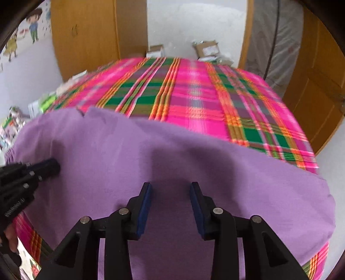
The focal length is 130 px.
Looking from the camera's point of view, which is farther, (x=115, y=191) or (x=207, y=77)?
(x=207, y=77)

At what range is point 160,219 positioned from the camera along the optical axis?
107mm

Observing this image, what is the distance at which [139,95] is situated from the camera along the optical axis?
26.8 cm

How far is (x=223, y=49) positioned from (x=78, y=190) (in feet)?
4.790

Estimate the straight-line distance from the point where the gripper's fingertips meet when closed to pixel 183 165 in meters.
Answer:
0.025

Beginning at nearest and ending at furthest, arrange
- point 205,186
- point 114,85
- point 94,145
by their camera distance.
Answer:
point 205,186 → point 94,145 → point 114,85

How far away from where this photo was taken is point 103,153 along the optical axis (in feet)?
0.461

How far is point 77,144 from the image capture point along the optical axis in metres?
0.149

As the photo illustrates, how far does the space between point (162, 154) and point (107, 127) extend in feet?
0.271

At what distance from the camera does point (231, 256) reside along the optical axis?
4.0 centimetres

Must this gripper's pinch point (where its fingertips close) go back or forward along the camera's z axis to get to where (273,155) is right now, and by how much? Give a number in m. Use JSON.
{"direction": "forward", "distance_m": 0.041}

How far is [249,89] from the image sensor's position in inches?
12.52

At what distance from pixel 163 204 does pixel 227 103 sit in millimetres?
240

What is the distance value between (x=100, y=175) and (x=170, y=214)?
0.086 m

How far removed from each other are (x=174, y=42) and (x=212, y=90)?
3.924 feet

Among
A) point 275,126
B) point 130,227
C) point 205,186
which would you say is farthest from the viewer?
point 275,126

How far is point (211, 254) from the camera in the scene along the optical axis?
8.8 cm

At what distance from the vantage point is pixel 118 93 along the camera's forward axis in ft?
0.923

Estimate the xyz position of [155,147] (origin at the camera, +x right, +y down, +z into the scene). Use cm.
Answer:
(-1.6, -0.4, 13.8)

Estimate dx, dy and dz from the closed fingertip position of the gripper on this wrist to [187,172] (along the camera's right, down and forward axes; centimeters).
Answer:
(1.4, -1.6, -0.2)

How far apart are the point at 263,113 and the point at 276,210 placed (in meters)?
0.230

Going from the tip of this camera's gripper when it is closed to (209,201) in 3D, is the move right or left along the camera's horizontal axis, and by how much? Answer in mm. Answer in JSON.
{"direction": "right", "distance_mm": 27}

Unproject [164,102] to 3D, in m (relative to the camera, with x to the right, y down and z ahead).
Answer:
(-0.014, -0.096, 0.247)

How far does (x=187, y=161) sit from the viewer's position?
0.434 ft

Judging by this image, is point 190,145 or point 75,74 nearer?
point 190,145

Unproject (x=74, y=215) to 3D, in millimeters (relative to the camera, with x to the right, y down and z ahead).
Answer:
(-108, 72, 106)
